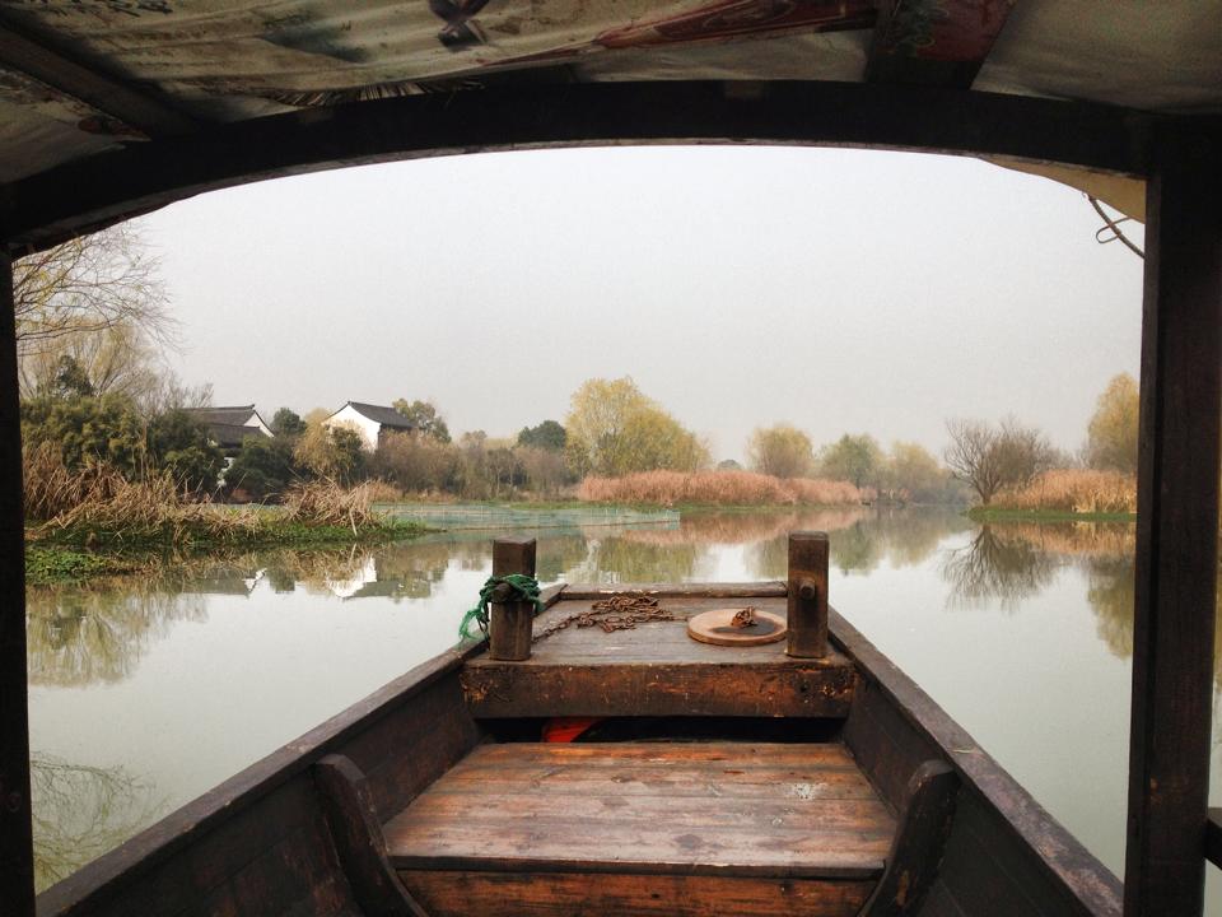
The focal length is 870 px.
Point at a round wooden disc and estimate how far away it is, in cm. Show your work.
Pixel: (732, 634)
Opposite edges: (688, 627), (786, 629)
Span in pixels = √((786 − 688)² + (629 − 627)²) = 98 px
Physical span ≈ 27.3 cm
Distance = focal length × physical span ÷ span in pixels = 870 × 27.3 ÷ 98 = 242.4 cm
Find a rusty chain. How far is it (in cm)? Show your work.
Pixel: (612, 615)
Opposite edges: (535, 634), (663, 608)
Span in pixels = √((663 − 535)² + (634 − 608)²) = 131 px
Physical span ≈ 41.0 cm
Distance = focal length × physical span ÷ span in pixels = 870 × 41.0 ÷ 131 = 272.3 cm
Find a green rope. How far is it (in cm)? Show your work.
Pixel: (486, 599)
Opposite edges: (458, 625), (537, 580)
Span in pixels = √((537 − 458)² + (625 − 580)²) = 91 px
Physical span ≈ 23.2 cm
Distance = focal length × physical span ÷ span in pixels = 870 × 23.2 ÷ 91 = 221.8 cm
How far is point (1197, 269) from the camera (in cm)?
136.0
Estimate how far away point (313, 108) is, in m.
1.460
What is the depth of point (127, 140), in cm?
145.9
